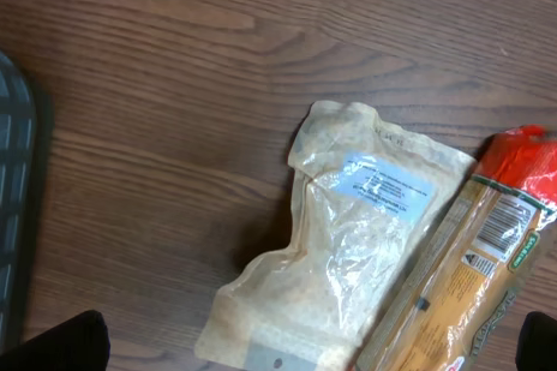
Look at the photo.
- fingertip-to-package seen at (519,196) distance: 235 mm.
